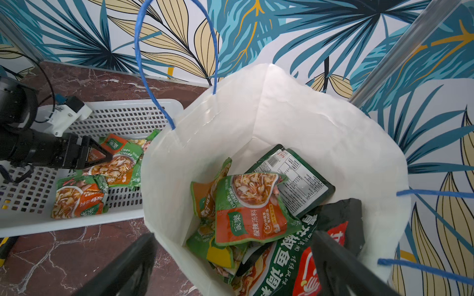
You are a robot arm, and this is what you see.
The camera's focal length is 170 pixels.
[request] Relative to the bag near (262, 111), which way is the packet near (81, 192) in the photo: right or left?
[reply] Left
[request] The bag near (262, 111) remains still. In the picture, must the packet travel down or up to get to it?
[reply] Up
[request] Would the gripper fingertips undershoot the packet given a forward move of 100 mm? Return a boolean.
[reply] True
